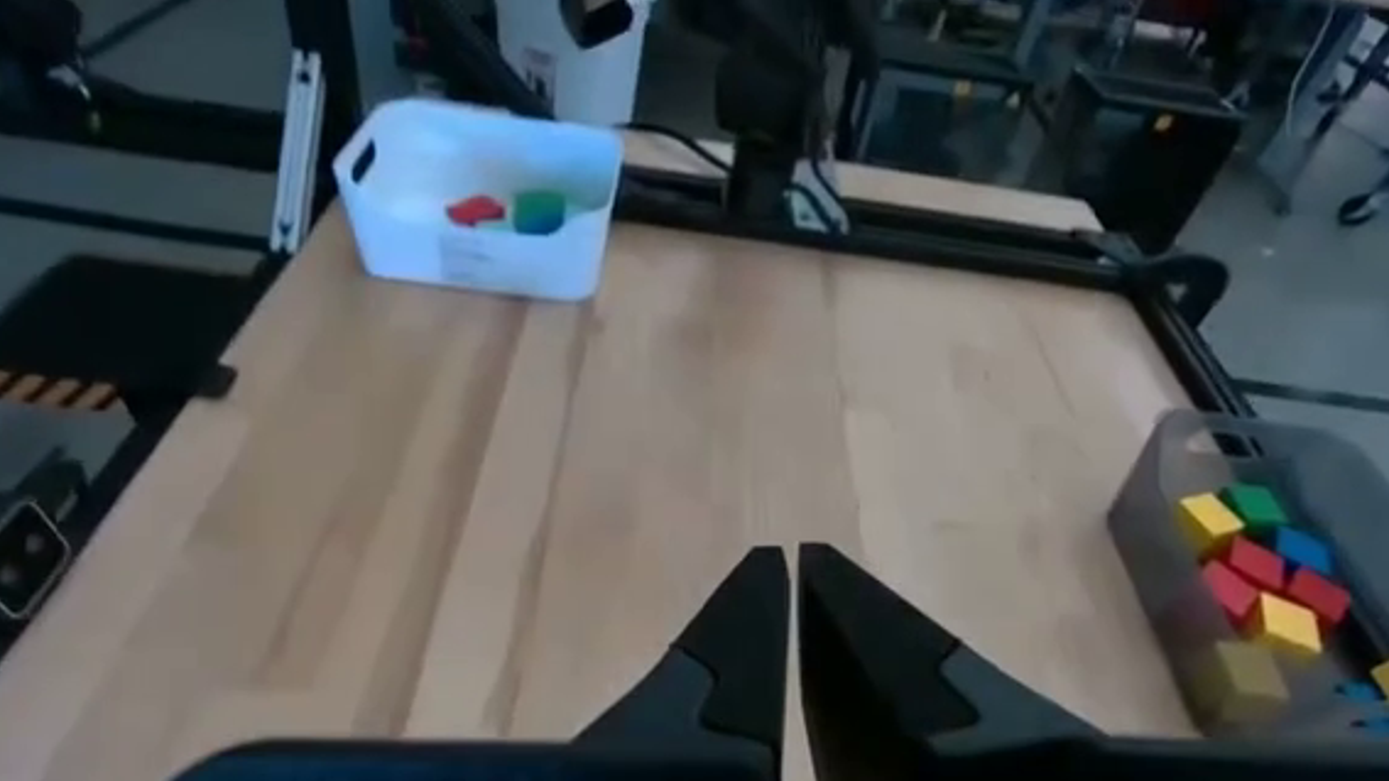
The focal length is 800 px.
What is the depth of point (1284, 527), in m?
0.507
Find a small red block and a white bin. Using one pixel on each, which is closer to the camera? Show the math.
Small red block: pixel (1255, 559), depth ~ 48.1 cm
White bin: pixel (434, 153), depth ~ 63.8 cm
Comparison: 48.1 < 63.8
Closer to the camera: small red block
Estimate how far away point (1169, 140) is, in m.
2.299
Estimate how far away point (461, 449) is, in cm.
49.1
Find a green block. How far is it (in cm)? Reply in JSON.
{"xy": [1250, 498], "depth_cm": 52.0}
